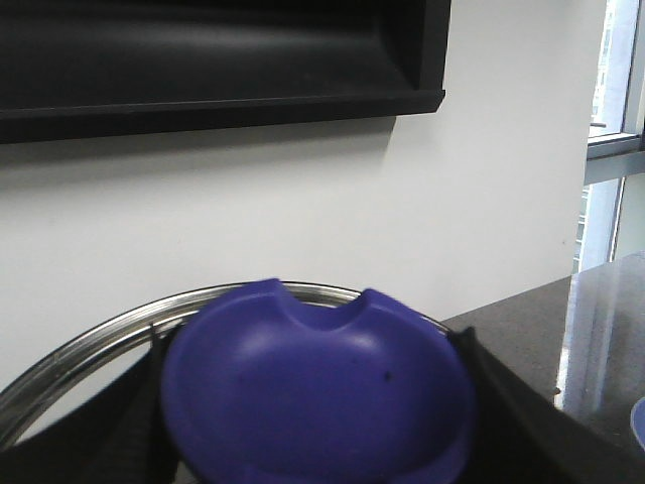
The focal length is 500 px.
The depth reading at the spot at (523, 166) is 720 mm.
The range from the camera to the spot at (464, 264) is 710 mm.
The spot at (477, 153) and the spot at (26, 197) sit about 520 mm from each other.
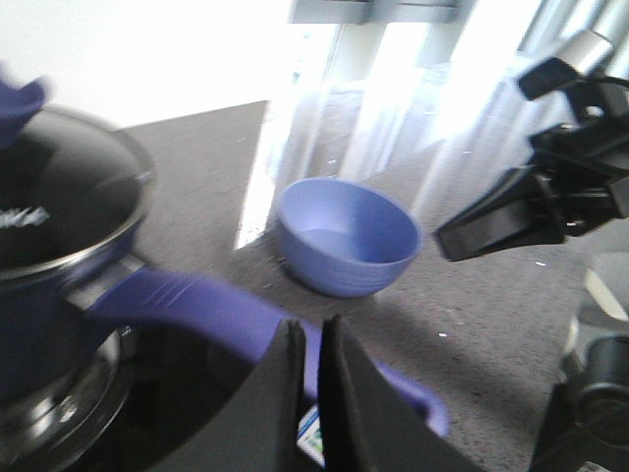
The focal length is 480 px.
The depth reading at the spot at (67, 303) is 236 mm.
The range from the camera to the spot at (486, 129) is 1064 mm.
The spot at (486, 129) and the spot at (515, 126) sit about 128 mm from each other.
